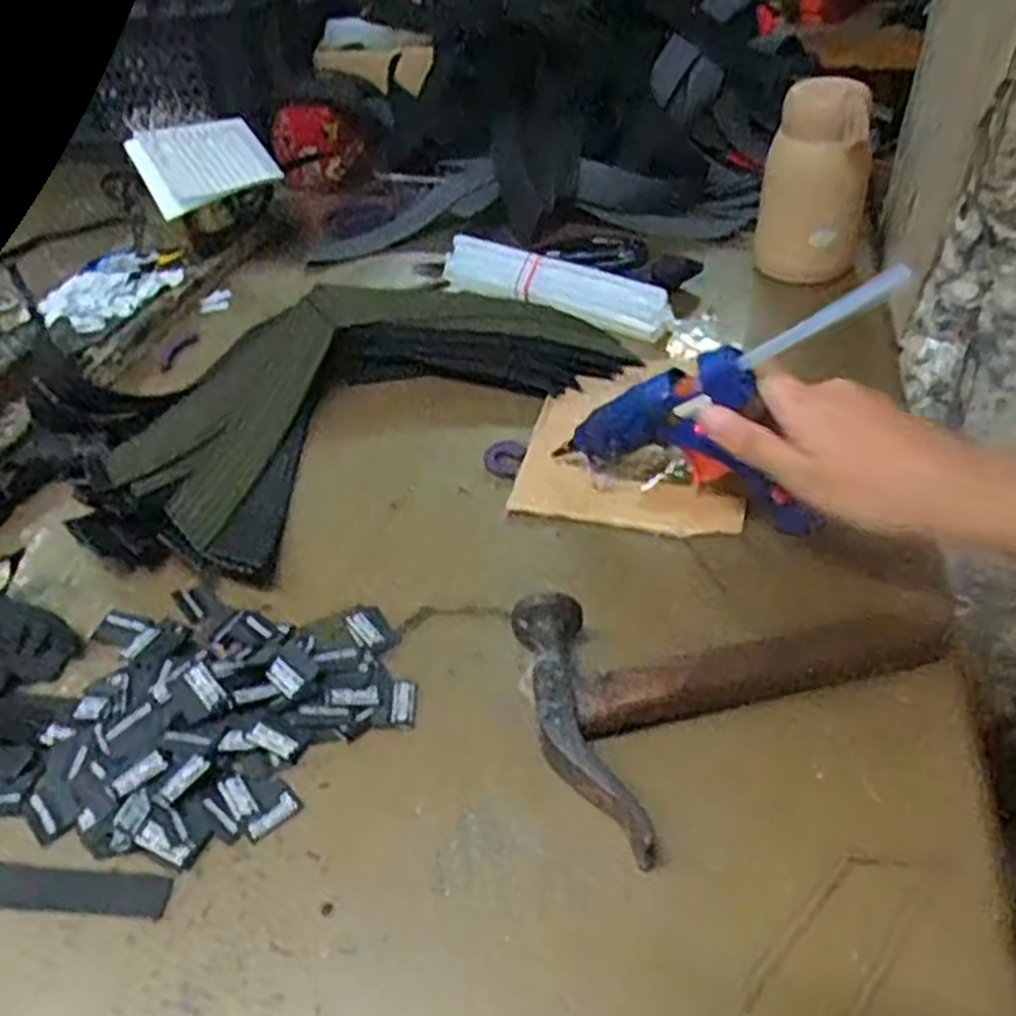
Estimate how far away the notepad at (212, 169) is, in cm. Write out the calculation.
Edge pixels: (142, 182), (258, 139)
Actual span ≈ 9.9 cm
Span in pixels = √((258 - 142)² + (182 - 139)²) = 124 px
Focal length ≈ 870 px
Depth = focal length × actual span / span in pixels = 870 × 9.9 / 124 = 69.5 cm
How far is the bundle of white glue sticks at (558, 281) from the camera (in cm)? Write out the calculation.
Edge pixels: (445, 258), (674, 320)
Actual span ≈ 17.8 cm
Span in pixels = √((674 - 445)² + (320 - 258)²) = 237 px
Depth = focal length × actual span / span in pixels = 870 × 17.8 / 237 = 65.3 cm
